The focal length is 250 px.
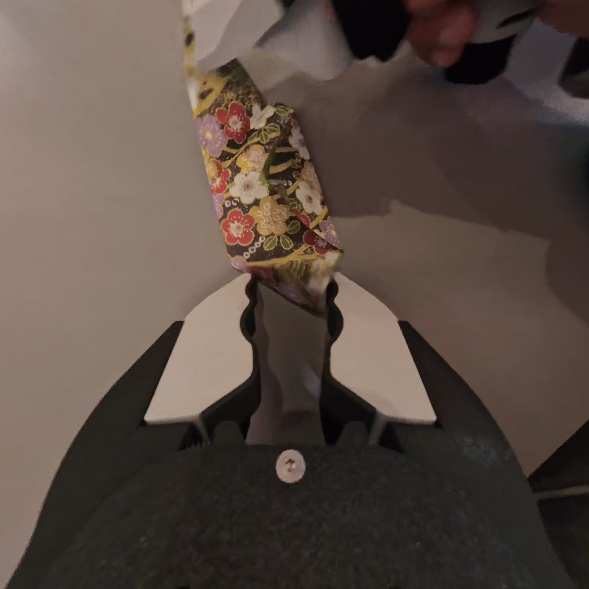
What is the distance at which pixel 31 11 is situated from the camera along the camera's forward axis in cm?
16.1

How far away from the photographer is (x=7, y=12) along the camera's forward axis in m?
0.161

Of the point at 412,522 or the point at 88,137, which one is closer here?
the point at 412,522

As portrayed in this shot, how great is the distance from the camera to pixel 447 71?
0.483 feet

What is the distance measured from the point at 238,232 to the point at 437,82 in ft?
0.517

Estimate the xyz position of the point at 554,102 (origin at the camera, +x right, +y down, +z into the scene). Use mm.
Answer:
(161, -119, 153)

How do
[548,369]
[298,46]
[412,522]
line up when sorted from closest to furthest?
1. [412,522]
2. [298,46]
3. [548,369]

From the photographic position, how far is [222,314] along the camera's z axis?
3.73 inches

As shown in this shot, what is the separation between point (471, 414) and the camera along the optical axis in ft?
0.203

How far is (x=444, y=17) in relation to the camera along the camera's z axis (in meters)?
0.103

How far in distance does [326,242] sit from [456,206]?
92 mm

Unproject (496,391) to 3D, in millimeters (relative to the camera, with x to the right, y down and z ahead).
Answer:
(115, 55, 141)

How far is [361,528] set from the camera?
4.1 cm

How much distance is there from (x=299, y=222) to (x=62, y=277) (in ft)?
0.480

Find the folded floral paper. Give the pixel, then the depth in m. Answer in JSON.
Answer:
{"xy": [264, 191], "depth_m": 0.125}

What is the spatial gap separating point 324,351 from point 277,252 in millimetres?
64

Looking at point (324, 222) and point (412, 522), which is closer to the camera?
point (412, 522)

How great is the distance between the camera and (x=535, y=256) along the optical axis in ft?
0.480
